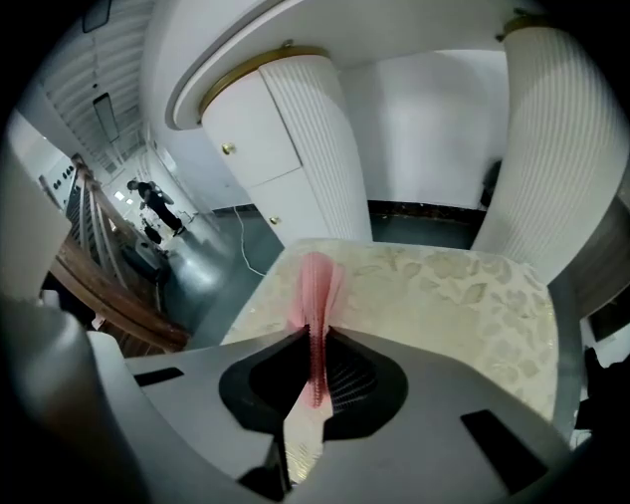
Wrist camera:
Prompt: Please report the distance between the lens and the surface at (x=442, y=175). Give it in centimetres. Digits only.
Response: 49.3

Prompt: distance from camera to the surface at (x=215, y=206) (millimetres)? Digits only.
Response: 2173

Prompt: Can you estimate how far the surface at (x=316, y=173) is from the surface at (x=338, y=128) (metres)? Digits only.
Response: 0.124

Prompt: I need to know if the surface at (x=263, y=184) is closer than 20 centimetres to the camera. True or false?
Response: false

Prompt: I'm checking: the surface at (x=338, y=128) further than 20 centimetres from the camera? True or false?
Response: true

